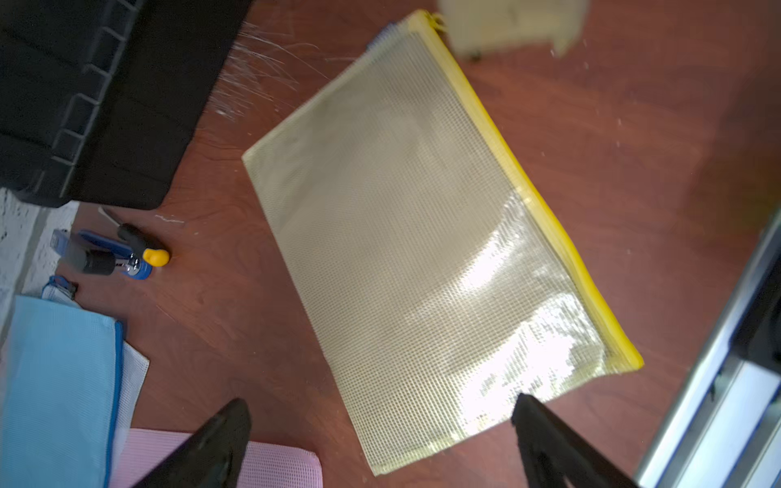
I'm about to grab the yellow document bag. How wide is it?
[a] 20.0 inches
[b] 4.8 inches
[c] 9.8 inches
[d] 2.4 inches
[c]
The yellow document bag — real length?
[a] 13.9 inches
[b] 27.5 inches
[a]
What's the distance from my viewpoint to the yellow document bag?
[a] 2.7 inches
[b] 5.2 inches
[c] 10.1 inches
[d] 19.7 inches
[c]
